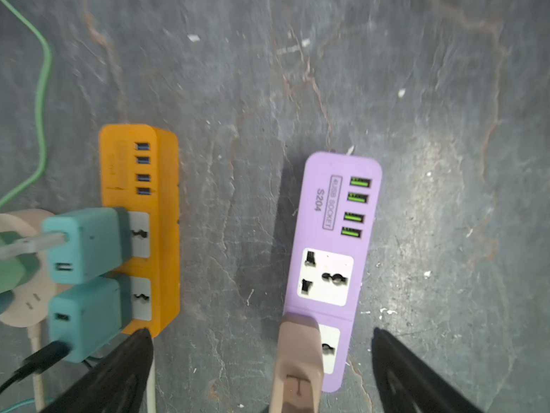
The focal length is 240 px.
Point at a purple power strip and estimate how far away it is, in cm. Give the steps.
Location: (333, 216)
Edges: (290, 265), (362, 277)
Apparent size = sqrt((362 - 290)^2 + (277 - 265)^2) = 73 px
Actual size ≈ 4.8 cm
Depth = focal length * actual size / apparent size = 240 * 4.8 / 73 = 15.8 cm
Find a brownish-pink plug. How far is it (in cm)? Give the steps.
Location: (300, 356)
Edges: (275, 362), (323, 371)
Apparent size = sqrt((323 - 275)^2 + (371 - 362)^2) = 49 px
Actual size ≈ 2.6 cm
Depth = focal length * actual size / apparent size = 240 * 2.6 / 49 = 12.7 cm
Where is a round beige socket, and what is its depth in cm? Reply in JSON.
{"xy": [17, 224], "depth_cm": 20.7}
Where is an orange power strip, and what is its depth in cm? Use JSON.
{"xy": [164, 179], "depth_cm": 18.5}
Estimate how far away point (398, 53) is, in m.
0.17
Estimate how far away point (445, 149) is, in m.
0.17
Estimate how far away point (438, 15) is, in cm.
16.0
